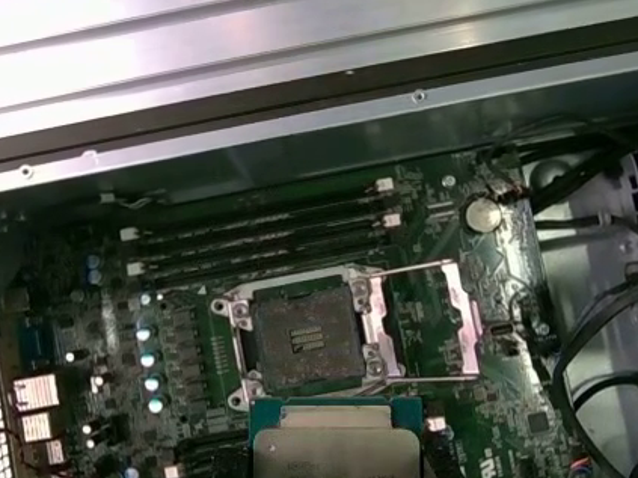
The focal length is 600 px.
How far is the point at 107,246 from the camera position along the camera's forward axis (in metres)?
0.35

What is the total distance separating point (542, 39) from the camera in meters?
0.21

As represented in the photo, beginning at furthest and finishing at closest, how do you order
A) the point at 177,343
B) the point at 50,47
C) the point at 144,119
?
the point at 50,47 → the point at 177,343 → the point at 144,119

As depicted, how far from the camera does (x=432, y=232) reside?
1.155 ft

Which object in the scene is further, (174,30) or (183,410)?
(174,30)

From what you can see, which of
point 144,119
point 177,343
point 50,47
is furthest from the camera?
point 50,47

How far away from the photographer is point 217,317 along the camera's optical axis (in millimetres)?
346

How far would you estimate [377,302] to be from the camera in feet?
1.12

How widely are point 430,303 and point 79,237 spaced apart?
20.9 centimetres

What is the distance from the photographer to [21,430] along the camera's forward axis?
313 mm

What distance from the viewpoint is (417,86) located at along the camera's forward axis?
205mm

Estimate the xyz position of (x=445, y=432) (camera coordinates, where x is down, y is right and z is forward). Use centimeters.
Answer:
(10.9, 7.1, 33.9)

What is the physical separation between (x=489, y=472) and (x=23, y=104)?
1.172ft

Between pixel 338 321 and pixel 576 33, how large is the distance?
19.7 centimetres

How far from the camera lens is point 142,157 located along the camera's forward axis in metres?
0.20

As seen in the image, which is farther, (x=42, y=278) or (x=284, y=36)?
(x=284, y=36)

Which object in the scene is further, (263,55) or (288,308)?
(263,55)

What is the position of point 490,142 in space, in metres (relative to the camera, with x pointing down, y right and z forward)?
(-0.056, 0.100, 0.353)

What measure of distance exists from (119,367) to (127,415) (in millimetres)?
28

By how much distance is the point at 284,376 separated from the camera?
0.34m

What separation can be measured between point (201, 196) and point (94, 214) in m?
0.06

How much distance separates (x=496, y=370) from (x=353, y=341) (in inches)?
3.32

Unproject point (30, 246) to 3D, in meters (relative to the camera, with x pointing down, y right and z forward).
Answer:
(0.005, -0.171, 0.348)
